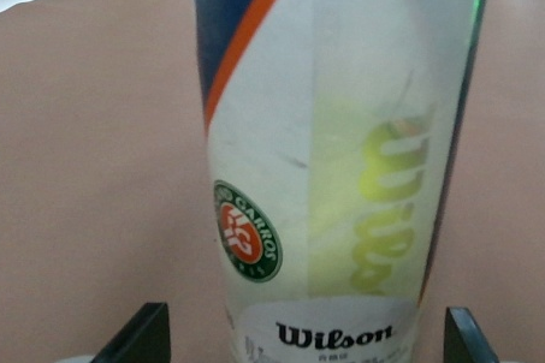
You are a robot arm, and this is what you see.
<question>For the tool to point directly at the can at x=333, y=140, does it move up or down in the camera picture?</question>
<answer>up</answer>
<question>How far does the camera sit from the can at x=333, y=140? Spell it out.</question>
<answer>ten centimetres</answer>
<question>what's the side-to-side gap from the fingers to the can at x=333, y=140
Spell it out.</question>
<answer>right one centimetre</answer>
